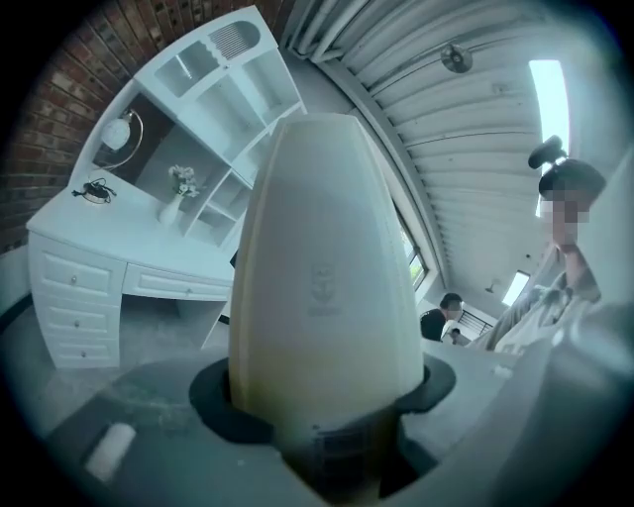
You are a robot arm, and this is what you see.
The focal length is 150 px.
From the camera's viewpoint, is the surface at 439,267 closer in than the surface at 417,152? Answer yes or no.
No
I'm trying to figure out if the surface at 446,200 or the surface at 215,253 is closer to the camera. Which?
The surface at 215,253
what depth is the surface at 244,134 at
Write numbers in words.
Seventy-five centimetres
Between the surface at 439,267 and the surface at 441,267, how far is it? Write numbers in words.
Seven centimetres
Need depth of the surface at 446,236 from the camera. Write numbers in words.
Two hundred twenty-eight centimetres
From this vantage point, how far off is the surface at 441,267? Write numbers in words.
Two hundred eighty-three centimetres
